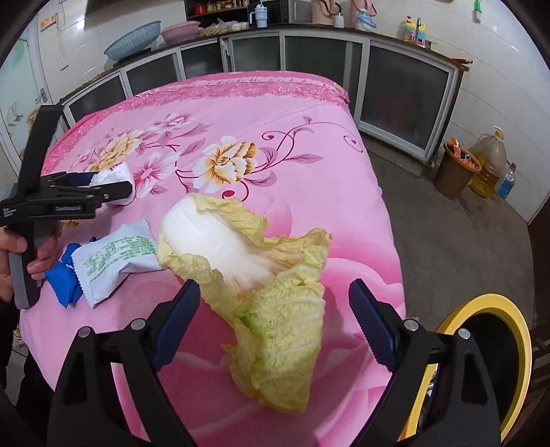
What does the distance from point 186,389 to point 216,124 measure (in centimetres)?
33.8

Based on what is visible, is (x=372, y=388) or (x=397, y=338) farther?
(x=372, y=388)

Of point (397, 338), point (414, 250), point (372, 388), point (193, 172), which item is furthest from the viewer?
point (414, 250)

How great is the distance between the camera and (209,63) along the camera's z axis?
1402 millimetres

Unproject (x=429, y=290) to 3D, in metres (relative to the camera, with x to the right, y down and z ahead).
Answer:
(0.608, 0.263, 0.639)

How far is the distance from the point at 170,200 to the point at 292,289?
6.46 inches

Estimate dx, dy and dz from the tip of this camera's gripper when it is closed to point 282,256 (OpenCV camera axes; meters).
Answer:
(0.004, -0.014, 0.015)

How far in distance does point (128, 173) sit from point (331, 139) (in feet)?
0.868

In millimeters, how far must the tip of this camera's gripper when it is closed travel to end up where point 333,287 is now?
43

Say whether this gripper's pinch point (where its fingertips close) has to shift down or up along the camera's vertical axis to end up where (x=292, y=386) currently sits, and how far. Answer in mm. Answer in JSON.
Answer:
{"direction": "down", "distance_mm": 44}

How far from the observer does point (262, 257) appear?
6.01 inches

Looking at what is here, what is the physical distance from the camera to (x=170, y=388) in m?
0.090

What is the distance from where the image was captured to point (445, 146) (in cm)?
81.8

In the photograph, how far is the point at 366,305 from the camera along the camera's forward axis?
8.8cm

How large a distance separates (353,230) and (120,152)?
38.4 cm

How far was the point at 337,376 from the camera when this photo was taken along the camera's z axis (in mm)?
98

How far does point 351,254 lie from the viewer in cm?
15.9

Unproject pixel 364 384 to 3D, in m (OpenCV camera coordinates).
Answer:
(0.055, 0.100, 0.094)

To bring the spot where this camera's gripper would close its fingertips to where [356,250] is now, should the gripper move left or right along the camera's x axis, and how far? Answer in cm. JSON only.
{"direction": "right", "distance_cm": 6.5}

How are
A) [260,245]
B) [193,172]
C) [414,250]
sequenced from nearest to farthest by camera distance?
[260,245] → [193,172] → [414,250]

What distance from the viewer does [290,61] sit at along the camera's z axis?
1098 mm

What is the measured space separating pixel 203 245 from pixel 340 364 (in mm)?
128

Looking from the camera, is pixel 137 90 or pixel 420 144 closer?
pixel 420 144

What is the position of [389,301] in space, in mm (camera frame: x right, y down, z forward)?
(88, 60, 137)

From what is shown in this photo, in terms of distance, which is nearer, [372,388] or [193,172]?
[372,388]

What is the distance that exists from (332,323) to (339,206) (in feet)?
0.353

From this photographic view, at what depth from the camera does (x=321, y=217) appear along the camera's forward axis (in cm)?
18.2
